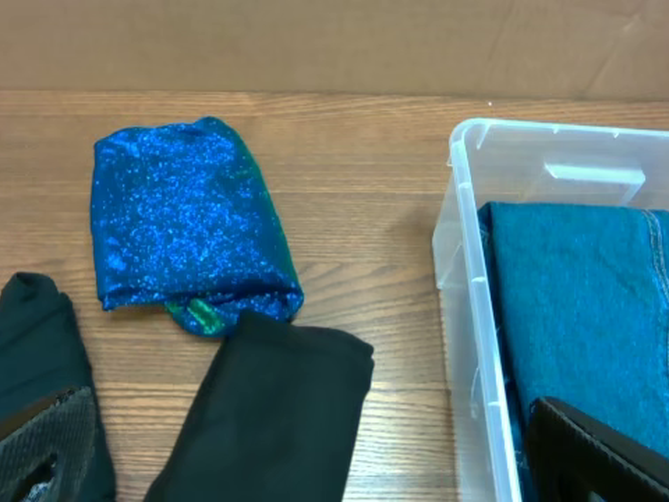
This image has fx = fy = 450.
Query: Say which is more distant from the camera: point (x=446, y=280) or point (x=519, y=300).
Result: Point (x=446, y=280)
Query: Compare the depth of point (x=623, y=117) and point (x=586, y=437); which is closer to the camera?
Result: Point (x=586, y=437)
Query: Along the viewing direction, how far away is point (x=661, y=49)?
Result: About 22.3 in
Query: How far is point (x=661, y=49) to point (x=446, y=280)?
Result: About 16.7 in
Query: Point (x=70, y=233) or point (x=560, y=336), which one's closer?
Result: Point (x=560, y=336)
